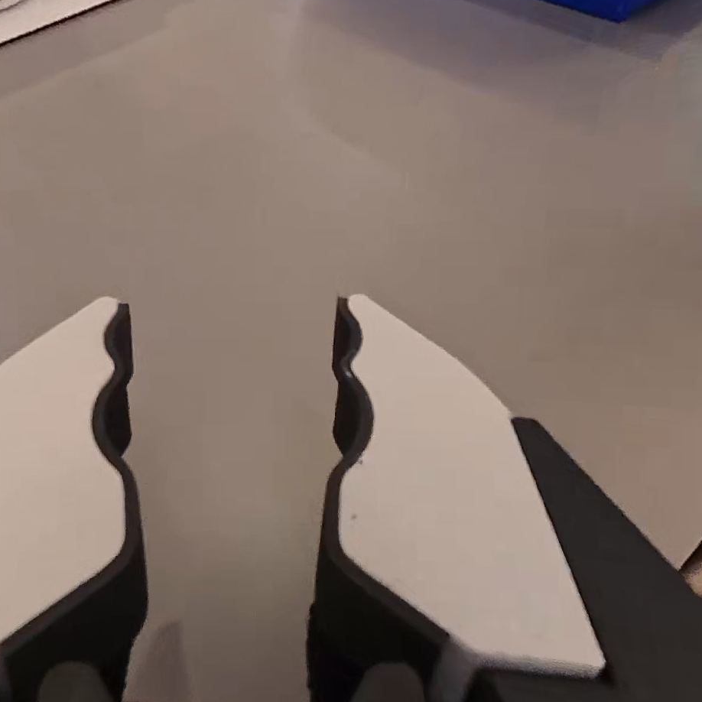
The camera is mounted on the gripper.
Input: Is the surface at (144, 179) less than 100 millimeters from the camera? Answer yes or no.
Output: no
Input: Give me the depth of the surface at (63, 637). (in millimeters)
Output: 61 millimeters
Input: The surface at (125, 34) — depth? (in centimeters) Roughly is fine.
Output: 41 centimeters
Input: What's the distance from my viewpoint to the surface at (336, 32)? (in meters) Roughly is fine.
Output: 0.42 meters
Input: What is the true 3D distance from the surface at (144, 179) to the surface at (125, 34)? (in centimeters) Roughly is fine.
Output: 18 centimeters
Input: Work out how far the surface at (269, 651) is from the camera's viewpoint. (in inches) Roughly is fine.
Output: 7 inches
